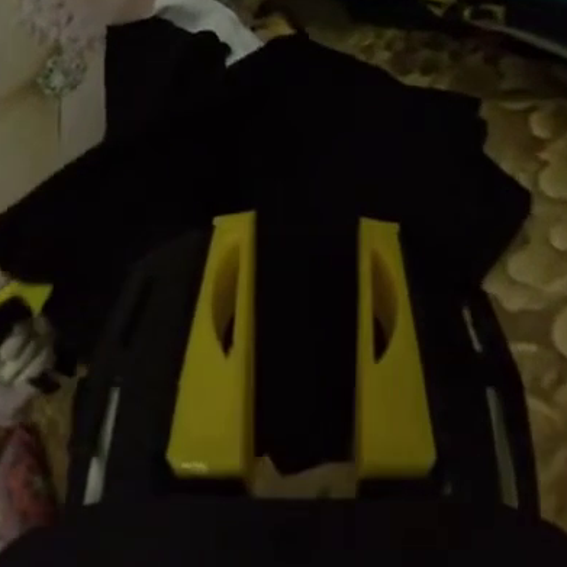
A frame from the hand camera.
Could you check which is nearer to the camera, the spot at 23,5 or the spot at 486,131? the spot at 486,131
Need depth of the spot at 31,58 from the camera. 76.0 cm
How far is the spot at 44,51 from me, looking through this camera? 76.0 cm
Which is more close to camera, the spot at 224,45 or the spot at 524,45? the spot at 524,45
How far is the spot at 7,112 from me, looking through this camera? 81.4 cm
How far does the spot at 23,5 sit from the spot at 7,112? 26.0 cm
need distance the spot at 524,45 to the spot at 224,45 52.1 cm
